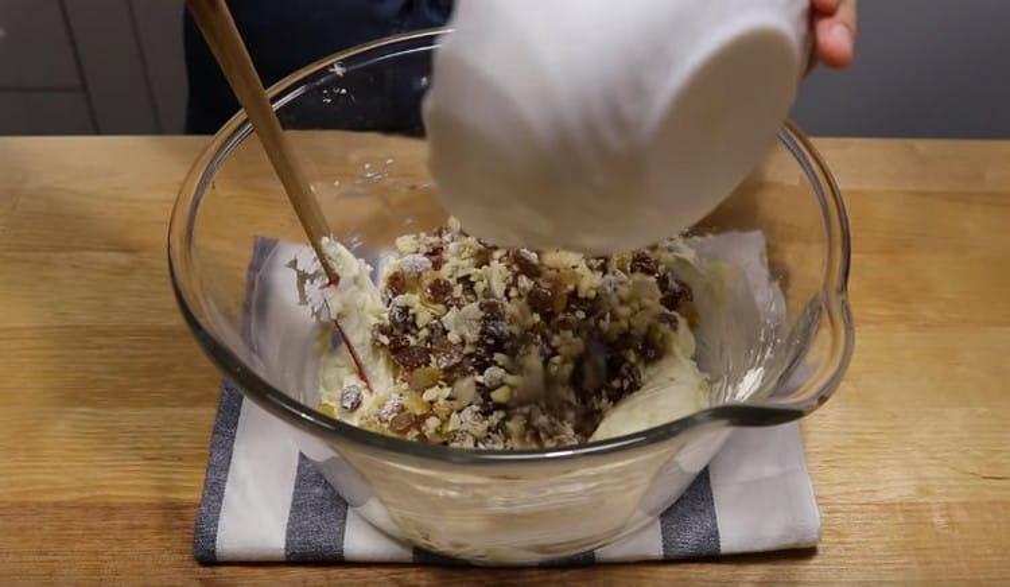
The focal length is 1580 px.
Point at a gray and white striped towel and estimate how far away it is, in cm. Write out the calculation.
Position in the image: (323, 527)
Opposite edges: (205, 494), (814, 505)
Size in the image = sqrt((814 - 205)^2 + (505 - 494)^2) = 609 px
Actual size ≈ 25.1 cm
Distance = focal length * actual size / size in the image = 1580 * 25.1 / 609 = 65.1 cm
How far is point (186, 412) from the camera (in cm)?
69.5
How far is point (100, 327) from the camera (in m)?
0.727
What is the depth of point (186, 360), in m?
0.713
